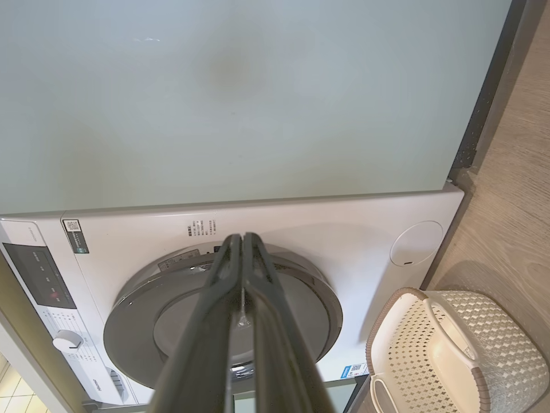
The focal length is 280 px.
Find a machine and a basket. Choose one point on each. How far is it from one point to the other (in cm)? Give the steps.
Machine: at (326, 229), depth ≈ 48.0 cm
Basket: at (498, 345), depth ≈ 37.7 cm
Gap across the image ≈ 26.8 cm
Depth gap = 48.0 − 37.7 = 10.3 cm
Total distance = √(gap across the image² + depth gap²) = √(26.8² + 10.3²) = 28.7 cm
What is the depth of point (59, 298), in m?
0.496
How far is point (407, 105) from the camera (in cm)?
38.9
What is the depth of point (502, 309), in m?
0.437
